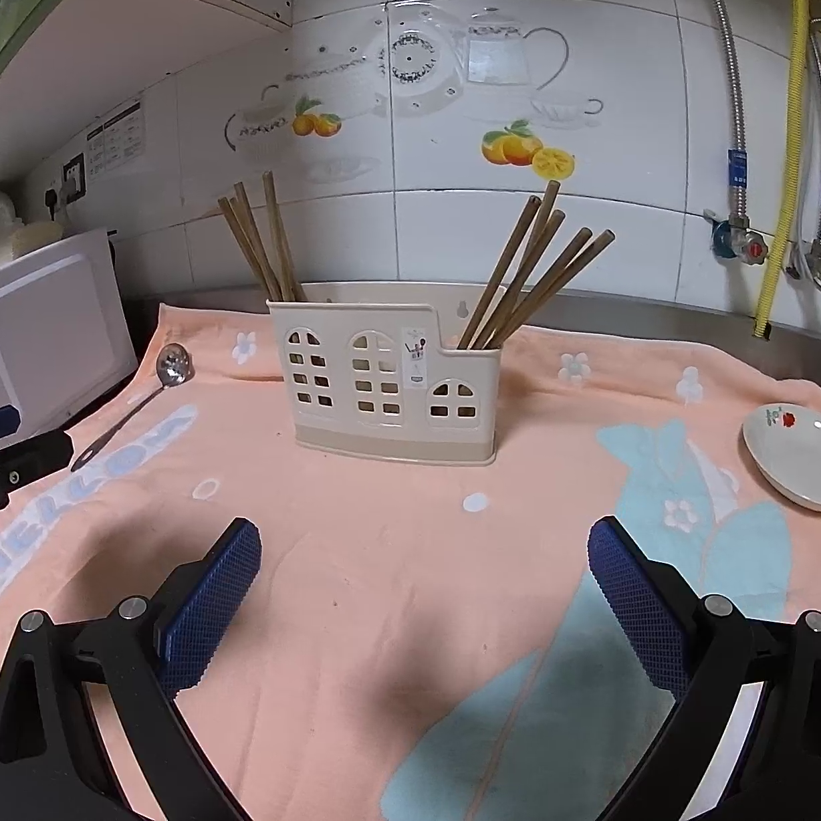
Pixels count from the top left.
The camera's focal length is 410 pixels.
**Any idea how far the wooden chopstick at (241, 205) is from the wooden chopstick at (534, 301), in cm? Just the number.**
22.8

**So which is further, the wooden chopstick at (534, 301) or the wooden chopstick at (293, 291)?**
wooden chopstick at (293, 291)

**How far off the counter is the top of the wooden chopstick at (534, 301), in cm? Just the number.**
19.6

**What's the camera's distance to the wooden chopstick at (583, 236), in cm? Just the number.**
20.8

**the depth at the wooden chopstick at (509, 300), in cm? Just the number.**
26.2

